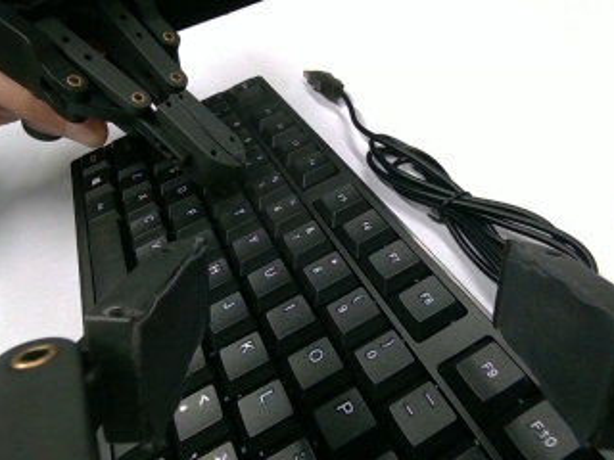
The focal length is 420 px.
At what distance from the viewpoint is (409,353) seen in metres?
0.123

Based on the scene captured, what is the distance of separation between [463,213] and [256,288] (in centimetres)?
9.0

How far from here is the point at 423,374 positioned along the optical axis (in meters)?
0.121

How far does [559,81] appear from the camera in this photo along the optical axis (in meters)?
0.232

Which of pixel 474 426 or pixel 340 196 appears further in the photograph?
pixel 340 196

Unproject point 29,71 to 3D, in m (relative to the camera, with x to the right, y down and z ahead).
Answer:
(-0.107, -0.061, 0.160)

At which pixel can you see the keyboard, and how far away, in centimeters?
(288, 278), 15.1 centimeters

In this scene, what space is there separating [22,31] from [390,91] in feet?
0.625

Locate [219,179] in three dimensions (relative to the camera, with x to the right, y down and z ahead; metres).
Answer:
(-0.038, -0.022, 0.183)

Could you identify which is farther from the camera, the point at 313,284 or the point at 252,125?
the point at 252,125

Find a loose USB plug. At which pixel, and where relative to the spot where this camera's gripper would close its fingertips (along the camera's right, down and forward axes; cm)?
(323,81), offset (0.1, -10.1, 15.2)

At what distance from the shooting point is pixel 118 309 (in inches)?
2.54

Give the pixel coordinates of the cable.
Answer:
[455,206]

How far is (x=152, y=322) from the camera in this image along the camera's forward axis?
0.216ft

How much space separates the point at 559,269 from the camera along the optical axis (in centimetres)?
7.5

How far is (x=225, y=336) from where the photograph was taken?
143mm

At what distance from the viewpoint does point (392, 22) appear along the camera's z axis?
324mm

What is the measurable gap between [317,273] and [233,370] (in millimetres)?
44

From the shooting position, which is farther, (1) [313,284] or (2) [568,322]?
(1) [313,284]

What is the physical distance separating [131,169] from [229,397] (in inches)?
5.75
